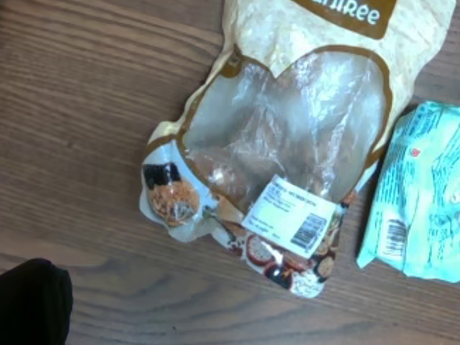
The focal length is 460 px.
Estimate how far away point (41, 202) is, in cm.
29.7
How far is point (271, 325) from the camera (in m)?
0.308
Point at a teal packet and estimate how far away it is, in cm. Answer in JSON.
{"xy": [453, 142], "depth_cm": 28.5}
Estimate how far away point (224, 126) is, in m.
0.277
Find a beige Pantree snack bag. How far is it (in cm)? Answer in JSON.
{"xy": [258, 166], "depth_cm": 27.6}
